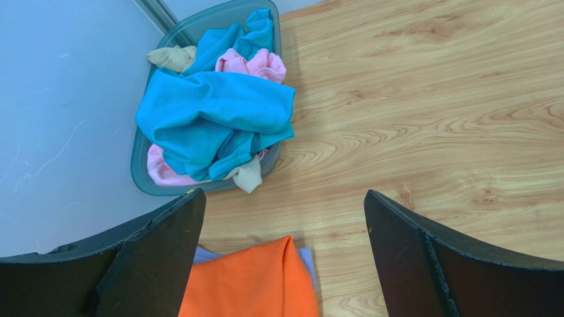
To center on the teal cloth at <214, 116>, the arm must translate left.
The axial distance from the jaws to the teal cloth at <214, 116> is 16.0 centimeters.
